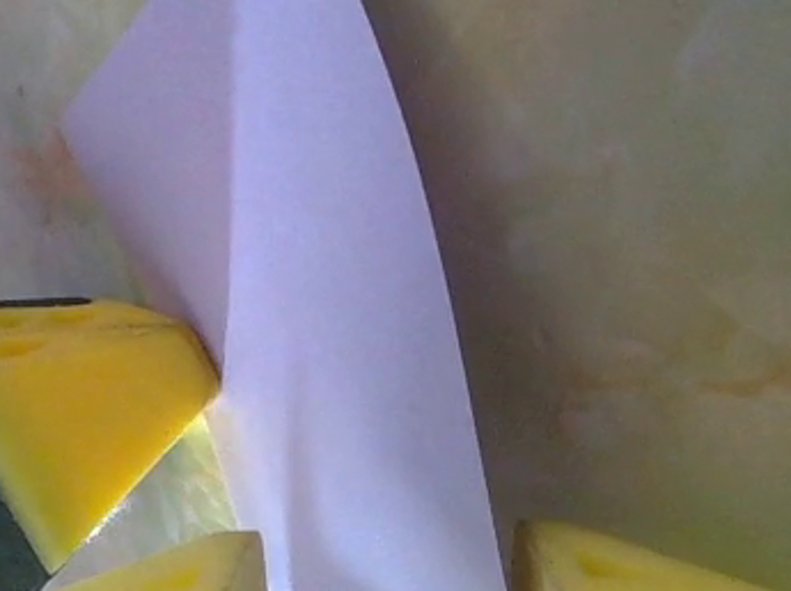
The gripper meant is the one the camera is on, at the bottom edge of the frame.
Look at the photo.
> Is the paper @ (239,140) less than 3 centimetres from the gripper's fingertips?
No
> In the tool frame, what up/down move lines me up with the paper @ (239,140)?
2.9 centimetres up
